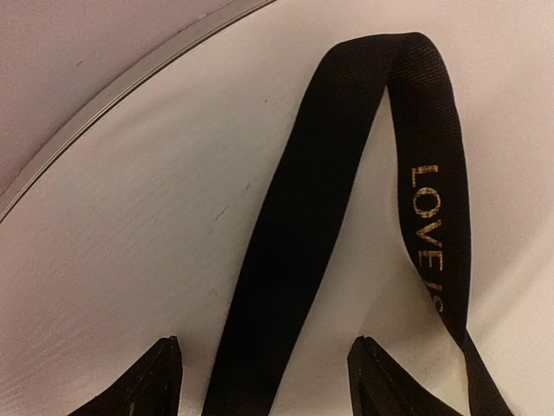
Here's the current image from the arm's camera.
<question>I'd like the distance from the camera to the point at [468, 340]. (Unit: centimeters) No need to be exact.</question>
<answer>Approximately 10 cm.</answer>
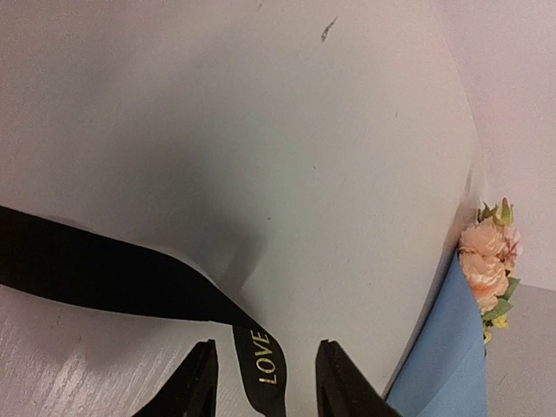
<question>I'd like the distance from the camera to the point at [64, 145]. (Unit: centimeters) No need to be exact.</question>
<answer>Approximately 8 cm.</answer>
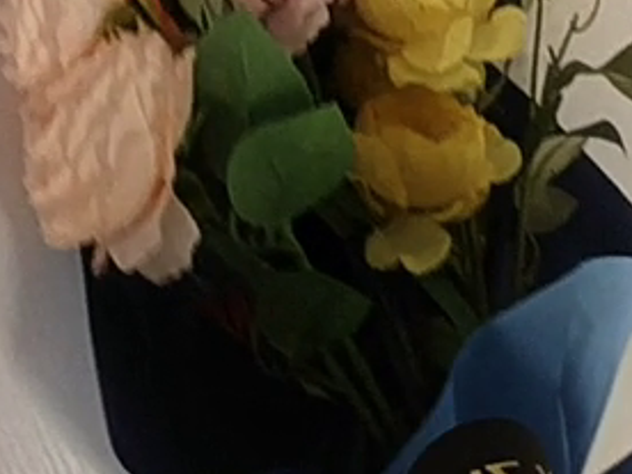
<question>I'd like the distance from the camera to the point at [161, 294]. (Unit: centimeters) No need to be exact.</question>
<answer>Approximately 23 cm.</answer>
